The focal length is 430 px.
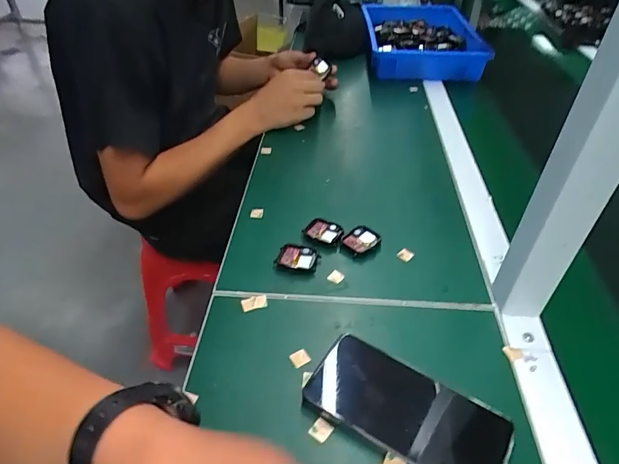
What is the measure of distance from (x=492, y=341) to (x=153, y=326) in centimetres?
81.8

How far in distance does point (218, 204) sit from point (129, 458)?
51.2cm

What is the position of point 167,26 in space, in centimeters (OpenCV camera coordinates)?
(-20.5, -29.8, 62.4)

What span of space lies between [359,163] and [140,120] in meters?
0.329

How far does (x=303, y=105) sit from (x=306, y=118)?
26mm

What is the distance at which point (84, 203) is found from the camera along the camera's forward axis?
8.203ft

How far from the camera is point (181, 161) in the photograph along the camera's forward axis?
0.676m

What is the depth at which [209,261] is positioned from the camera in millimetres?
890

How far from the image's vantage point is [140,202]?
2.252 ft

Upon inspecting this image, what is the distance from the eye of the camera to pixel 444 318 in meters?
0.446

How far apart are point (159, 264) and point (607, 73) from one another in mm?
868

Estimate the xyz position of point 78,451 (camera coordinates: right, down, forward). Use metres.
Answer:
(-0.133, 0.126, 0.250)

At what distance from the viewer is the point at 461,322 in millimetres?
447

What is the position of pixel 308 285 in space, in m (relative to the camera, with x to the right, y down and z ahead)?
(-0.001, 0.059, 0.466)

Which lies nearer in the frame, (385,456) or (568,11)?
(385,456)

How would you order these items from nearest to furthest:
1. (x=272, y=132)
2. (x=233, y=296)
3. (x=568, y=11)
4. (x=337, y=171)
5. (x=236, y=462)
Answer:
(x=236, y=462)
(x=233, y=296)
(x=337, y=171)
(x=272, y=132)
(x=568, y=11)

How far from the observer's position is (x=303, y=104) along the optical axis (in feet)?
2.327

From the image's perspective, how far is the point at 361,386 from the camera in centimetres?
36.5

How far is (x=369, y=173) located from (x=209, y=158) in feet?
0.868

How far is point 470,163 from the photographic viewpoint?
25.80 inches

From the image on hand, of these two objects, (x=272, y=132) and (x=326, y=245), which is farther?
(x=272, y=132)

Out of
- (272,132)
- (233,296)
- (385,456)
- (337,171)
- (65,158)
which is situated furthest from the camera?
(65,158)

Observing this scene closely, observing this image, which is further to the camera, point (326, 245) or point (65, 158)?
point (65, 158)
